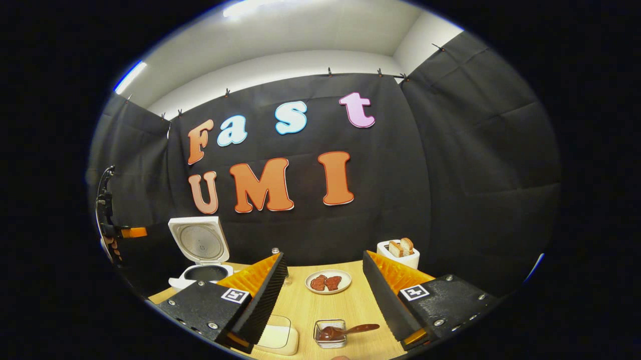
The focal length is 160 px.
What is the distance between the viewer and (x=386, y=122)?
0.785 metres

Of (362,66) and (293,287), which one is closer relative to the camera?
(293,287)

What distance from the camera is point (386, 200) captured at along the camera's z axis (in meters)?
0.778

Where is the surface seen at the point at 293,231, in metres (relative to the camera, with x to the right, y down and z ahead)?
(-0.149, 0.284, 0.794)

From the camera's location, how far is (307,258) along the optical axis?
79.1 cm

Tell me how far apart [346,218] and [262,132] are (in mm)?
694

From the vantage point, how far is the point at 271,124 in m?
0.803

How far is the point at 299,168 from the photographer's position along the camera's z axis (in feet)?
2.600

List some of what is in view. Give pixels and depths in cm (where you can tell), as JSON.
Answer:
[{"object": "chopstick holder", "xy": [331, 345]}, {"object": "rice container", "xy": [278, 339]}, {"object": "rice cooker", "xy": [203, 260], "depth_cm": 44.8}]

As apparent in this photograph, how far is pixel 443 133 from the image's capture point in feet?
2.029

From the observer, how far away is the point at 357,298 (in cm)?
42.6

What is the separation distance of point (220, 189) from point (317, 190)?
0.578 m

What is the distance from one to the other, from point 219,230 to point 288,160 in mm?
499

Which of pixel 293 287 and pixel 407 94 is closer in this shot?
pixel 293 287

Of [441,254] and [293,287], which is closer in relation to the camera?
[293,287]

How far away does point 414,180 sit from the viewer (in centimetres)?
76.9

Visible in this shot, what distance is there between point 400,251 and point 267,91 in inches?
45.90

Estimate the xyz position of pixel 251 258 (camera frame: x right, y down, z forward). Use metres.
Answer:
(-0.432, 0.520, 0.804)
